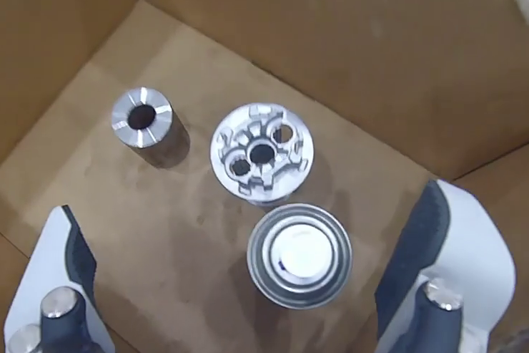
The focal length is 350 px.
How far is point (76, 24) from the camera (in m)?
0.252
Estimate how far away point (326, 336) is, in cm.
21.8
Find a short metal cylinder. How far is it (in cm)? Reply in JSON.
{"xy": [146, 124], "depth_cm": 22.0}
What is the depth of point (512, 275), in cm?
7.7
